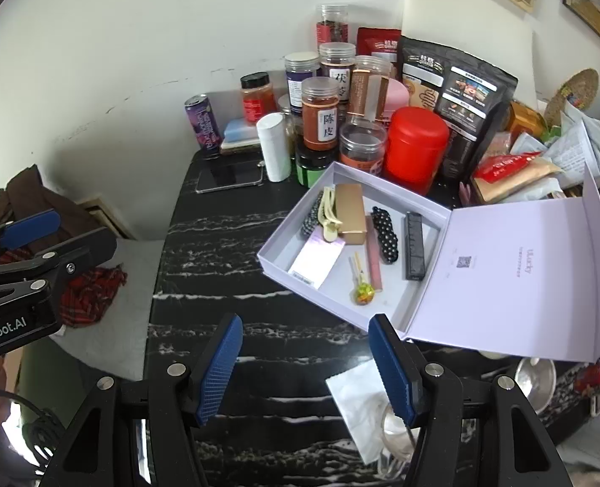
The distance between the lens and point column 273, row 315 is thirty-six centimetres.
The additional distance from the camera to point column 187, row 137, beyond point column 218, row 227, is twelve centimetres.
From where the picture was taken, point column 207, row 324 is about thirty-six centimetres away.
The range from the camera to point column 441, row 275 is twenty-nine centimetres.
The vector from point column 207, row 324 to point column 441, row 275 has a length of thirty-four centimetres.
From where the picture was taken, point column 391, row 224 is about thirty-nine centimetres away.
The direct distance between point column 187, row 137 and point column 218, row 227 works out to thirty centimetres.
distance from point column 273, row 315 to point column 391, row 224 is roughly twenty-three centimetres
